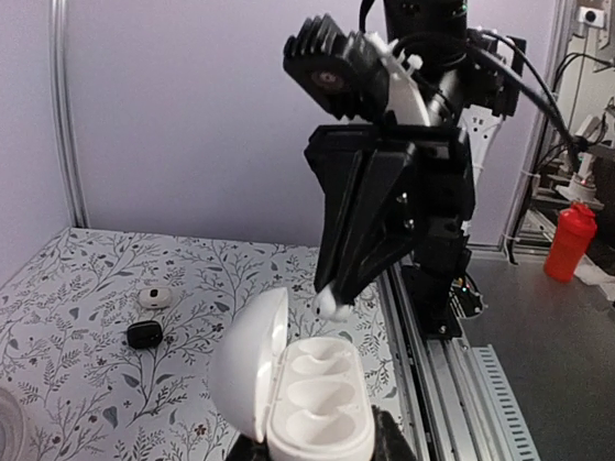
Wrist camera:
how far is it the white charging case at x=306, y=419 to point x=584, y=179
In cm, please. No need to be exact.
143 cm
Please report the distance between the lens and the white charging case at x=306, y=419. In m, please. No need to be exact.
0.07 m
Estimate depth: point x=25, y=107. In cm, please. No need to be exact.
57 cm
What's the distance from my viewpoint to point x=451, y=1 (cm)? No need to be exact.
19 cm
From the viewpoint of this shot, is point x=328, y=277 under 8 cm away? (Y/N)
N
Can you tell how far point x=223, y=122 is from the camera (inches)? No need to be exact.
28 in
